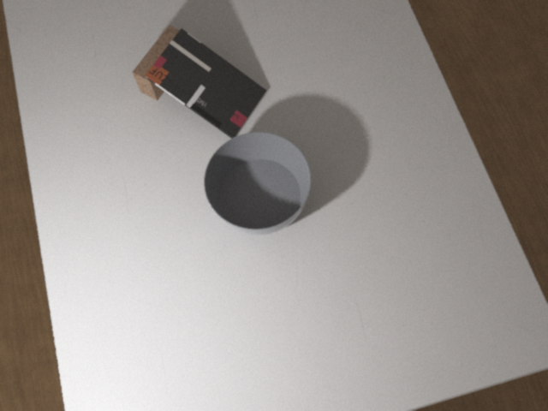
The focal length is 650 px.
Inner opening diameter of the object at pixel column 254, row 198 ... 16.1 centimetres
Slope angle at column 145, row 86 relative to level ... 90°
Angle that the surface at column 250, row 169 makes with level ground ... 0°
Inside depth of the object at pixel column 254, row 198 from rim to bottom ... 6.4 centimetres
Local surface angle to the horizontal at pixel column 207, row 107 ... 22°
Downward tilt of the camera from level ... 68°
